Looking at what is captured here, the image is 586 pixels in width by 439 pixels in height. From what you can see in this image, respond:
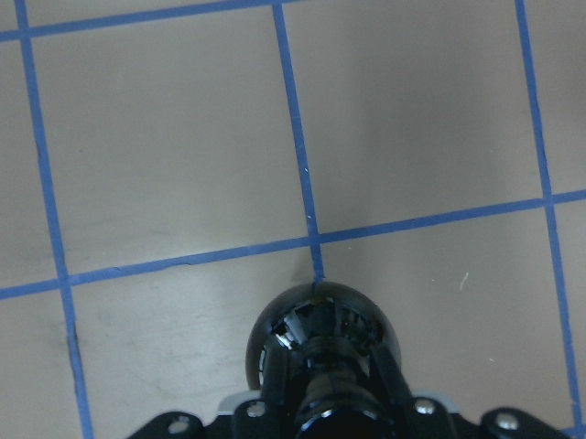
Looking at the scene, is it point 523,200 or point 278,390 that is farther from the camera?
point 523,200

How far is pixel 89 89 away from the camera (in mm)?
404

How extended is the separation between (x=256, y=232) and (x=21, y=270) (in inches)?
8.87

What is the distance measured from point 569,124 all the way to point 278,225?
313 mm

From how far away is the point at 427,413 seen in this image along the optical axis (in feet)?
0.362

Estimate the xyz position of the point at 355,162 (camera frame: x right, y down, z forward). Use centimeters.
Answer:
(5.8, -5.6, 41.8)

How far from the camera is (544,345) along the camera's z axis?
43.0cm

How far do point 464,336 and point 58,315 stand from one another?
39.7 centimetres

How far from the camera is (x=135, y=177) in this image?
407 millimetres

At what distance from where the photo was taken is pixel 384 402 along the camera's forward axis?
0.131m

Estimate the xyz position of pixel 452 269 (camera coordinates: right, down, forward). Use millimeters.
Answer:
(156, 51, 424)

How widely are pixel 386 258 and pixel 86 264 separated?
0.291 m

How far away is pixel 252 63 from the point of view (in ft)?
1.354

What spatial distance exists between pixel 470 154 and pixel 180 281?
12.30 inches

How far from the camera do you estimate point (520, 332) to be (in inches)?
16.86

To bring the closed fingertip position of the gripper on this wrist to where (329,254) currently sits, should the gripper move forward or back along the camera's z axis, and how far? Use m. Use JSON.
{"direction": "forward", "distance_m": 0.257}

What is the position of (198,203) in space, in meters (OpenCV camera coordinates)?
(-0.096, -0.015, 0.410)

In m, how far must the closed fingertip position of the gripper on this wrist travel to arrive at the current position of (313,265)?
0.256

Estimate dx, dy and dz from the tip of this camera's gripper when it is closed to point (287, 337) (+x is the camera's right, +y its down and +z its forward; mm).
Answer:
(-16, -8, 20)

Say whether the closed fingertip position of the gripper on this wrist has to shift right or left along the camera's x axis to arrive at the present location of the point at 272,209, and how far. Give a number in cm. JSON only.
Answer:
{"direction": "left", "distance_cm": 3.6}

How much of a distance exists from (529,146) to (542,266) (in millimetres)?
122

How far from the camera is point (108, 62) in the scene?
405 millimetres

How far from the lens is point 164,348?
1.340ft

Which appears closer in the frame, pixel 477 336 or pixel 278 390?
pixel 278 390
